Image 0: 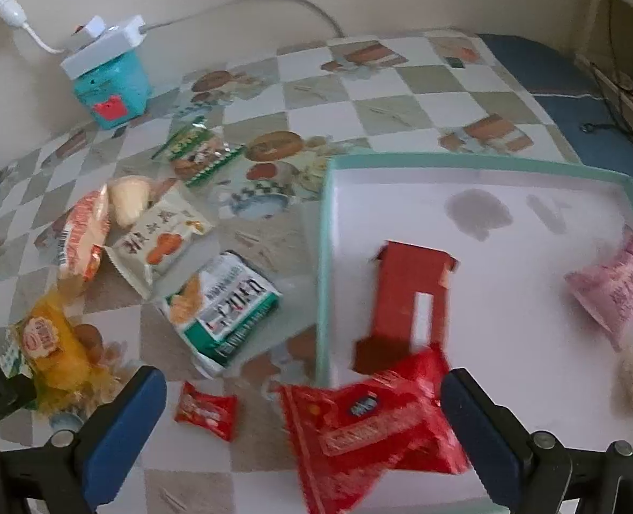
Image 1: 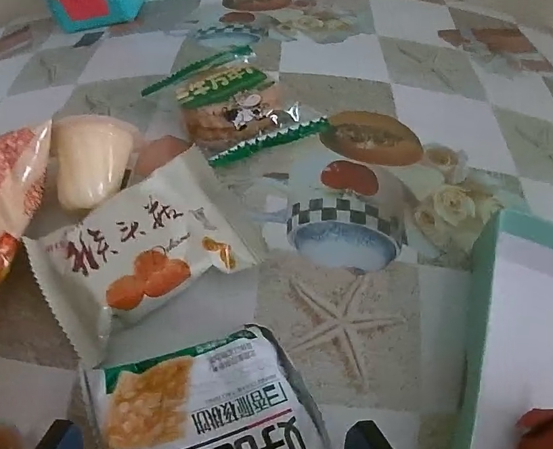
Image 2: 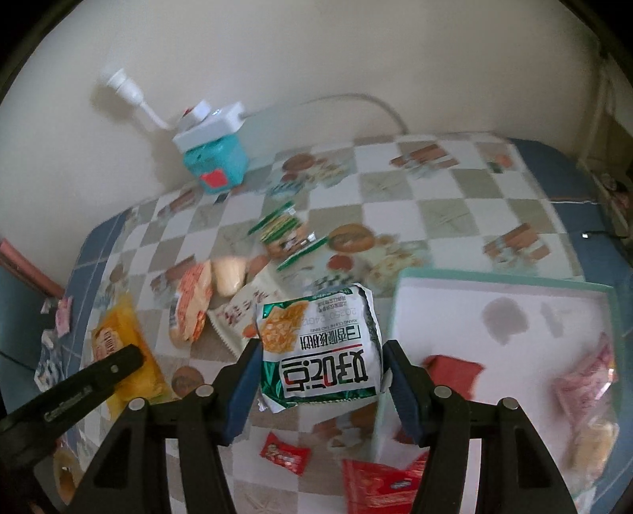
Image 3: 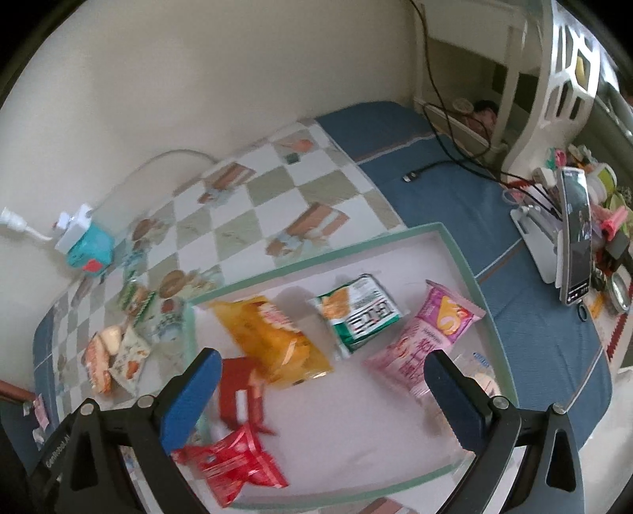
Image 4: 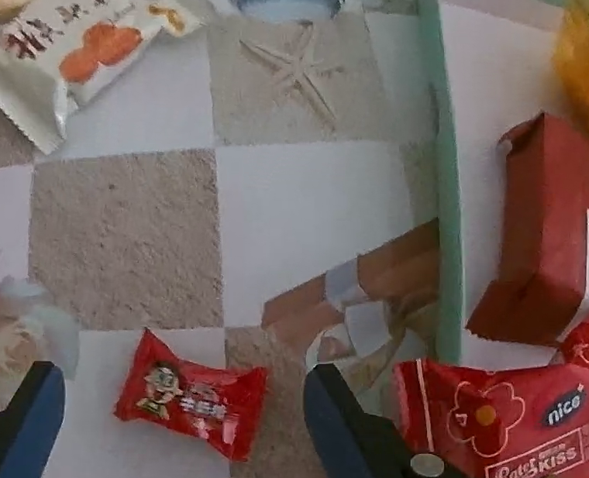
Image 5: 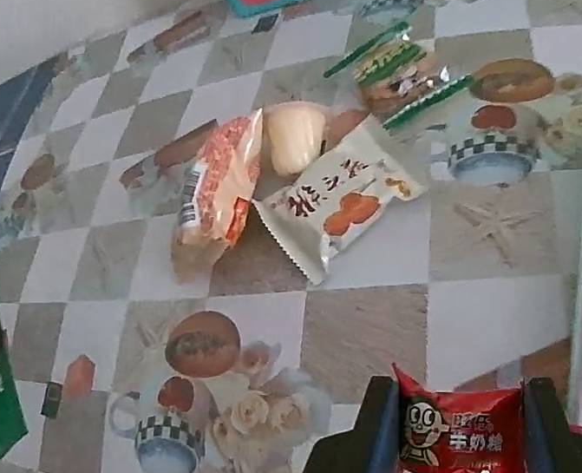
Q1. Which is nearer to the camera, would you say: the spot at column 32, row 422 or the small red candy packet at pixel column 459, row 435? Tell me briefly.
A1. That's the small red candy packet at pixel column 459, row 435.

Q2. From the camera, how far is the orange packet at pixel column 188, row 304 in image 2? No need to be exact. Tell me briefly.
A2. That's 22 cm.

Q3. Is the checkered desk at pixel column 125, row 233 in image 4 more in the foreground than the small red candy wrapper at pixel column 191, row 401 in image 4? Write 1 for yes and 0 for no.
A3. 0

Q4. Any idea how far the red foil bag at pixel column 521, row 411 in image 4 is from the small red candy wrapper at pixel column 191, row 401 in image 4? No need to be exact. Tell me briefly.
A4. About 9 cm, straight-line.

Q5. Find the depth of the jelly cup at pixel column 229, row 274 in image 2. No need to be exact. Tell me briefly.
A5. That's 24 cm.

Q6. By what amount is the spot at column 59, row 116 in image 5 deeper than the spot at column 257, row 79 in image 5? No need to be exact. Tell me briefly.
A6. Estimated 12 cm.

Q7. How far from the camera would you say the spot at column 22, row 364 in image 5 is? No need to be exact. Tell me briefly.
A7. Somewhere near 37 cm.

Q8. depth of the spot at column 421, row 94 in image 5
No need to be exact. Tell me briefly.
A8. It's 31 cm away.

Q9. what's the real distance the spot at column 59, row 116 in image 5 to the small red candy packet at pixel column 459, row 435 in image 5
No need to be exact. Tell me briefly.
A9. roughly 53 cm

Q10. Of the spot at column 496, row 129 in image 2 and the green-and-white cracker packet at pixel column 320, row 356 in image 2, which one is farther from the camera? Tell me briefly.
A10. The spot at column 496, row 129 in image 2, I'd say.

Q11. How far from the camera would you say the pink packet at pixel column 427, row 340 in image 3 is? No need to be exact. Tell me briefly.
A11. That's 18 cm.

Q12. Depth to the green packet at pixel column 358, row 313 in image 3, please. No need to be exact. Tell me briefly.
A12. I'd estimate 21 cm.

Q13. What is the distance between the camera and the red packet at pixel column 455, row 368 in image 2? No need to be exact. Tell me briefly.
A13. That's 15 cm.

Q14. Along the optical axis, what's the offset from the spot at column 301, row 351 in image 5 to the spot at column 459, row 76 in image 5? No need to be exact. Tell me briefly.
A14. Close to 5 cm.

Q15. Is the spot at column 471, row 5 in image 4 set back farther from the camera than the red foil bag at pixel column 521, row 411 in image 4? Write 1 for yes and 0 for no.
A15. 1

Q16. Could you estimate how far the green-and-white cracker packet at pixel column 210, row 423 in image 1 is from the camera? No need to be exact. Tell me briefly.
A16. It's 11 cm away.

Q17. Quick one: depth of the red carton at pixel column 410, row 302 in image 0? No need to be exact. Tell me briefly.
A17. It's roughly 17 cm from the lens.

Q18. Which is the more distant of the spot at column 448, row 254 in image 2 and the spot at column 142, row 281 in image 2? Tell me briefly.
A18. I'd go with the spot at column 142, row 281 in image 2.

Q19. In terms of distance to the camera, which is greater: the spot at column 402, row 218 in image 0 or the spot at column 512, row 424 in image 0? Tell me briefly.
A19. That would be the spot at column 402, row 218 in image 0.

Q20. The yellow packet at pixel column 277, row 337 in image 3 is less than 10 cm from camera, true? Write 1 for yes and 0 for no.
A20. 0

